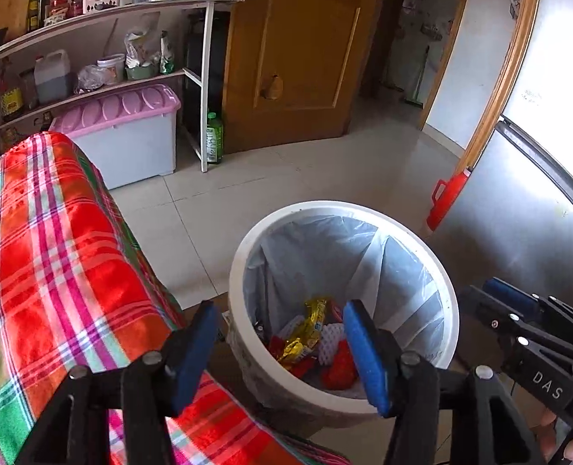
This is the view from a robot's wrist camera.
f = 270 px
Is there a white bin in view? (yes/no)
Yes

Any shelf rack in view? (yes/no)
Yes

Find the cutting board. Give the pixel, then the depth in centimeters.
I don't see the cutting board anywhere in the frame.

How far off is the spot at x=242, y=231 from whoever took this picture?
90.4 centimetres, roughly.

Estimate the camera's range to the yellow wrapper.
Roughly 33.4 centimetres.

